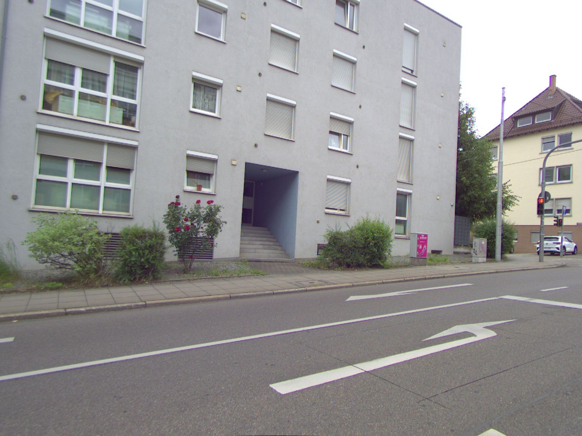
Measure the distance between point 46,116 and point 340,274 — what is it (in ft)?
32.5

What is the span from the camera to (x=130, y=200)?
1158cm

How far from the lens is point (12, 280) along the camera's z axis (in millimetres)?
8279

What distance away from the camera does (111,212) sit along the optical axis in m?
11.3

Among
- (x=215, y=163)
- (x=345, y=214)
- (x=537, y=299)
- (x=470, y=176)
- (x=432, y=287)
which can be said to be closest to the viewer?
(x=537, y=299)

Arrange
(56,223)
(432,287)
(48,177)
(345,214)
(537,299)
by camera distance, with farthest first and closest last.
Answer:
(345,214)
(48,177)
(432,287)
(56,223)
(537,299)

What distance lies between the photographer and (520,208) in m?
36.2

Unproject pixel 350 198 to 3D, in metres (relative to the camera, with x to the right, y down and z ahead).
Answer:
(2.72, -0.87, 16.61)

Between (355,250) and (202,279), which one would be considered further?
(355,250)

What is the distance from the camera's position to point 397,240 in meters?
18.4

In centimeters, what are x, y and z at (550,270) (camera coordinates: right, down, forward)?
(981, 192, 1394)

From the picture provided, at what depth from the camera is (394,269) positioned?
1274cm

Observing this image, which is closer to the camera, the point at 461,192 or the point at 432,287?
the point at 432,287

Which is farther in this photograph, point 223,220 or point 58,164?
point 223,220

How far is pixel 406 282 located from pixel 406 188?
9122 millimetres

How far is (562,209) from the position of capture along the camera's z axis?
28.0 meters

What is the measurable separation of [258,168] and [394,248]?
7.95m

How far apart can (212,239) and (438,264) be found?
888 cm

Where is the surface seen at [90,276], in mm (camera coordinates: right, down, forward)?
(-4999, 1408, 8719)

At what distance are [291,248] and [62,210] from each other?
8.53 metres

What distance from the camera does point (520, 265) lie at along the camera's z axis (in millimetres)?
15416

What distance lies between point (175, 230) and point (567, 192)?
36.1 metres

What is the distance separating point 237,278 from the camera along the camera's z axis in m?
9.95
